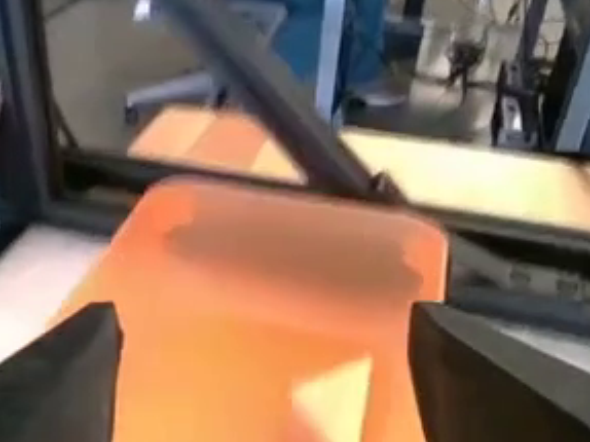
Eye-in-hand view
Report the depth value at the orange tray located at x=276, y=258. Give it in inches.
11.8 in

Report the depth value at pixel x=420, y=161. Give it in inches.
17.8 in

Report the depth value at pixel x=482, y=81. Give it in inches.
88.5 in

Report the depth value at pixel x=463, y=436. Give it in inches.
3.5 in

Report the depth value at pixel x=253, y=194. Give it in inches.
11.3 in

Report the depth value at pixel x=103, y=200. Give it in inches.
14.4 in

